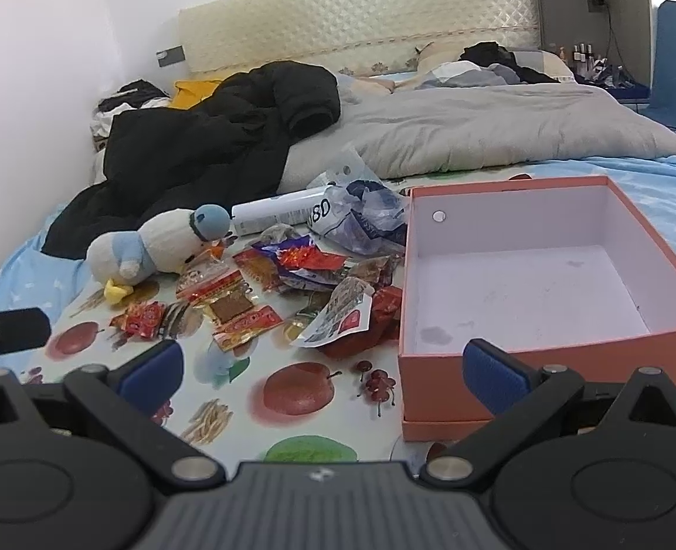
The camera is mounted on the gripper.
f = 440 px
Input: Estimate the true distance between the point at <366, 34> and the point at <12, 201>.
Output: Somewhere around 174.0 cm.
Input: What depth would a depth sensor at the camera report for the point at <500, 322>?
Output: Approximately 51.4 cm.
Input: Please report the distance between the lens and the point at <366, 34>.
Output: Estimated at 184.4 cm.
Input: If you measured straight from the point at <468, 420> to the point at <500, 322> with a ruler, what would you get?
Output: It's about 18.6 cm.
